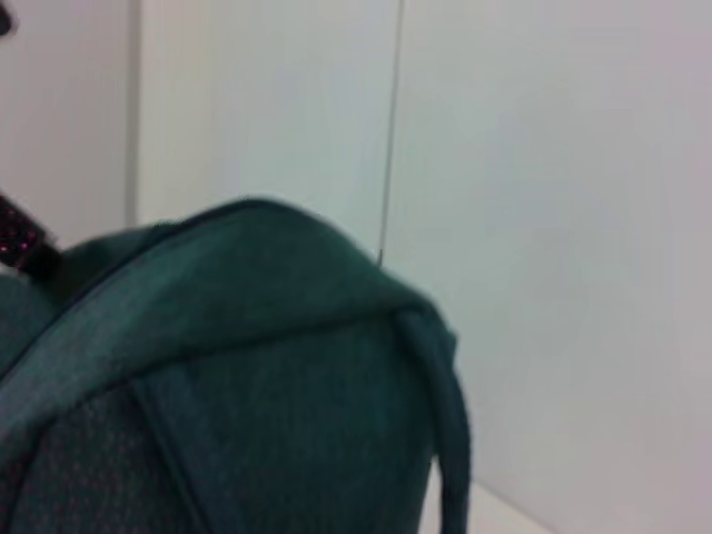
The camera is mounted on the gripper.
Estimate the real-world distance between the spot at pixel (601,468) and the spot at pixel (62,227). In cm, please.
111.6 centimetres

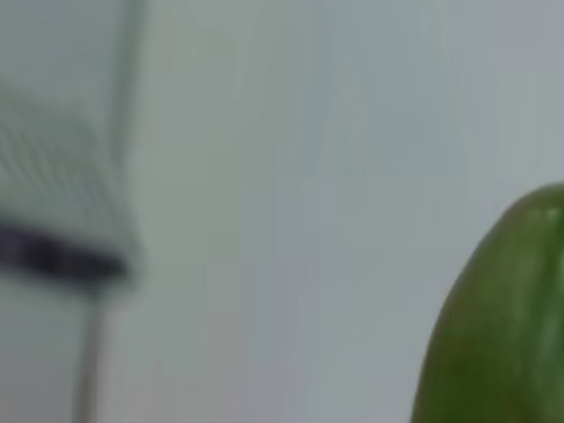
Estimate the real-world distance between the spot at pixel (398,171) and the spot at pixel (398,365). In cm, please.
10.4 centimetres

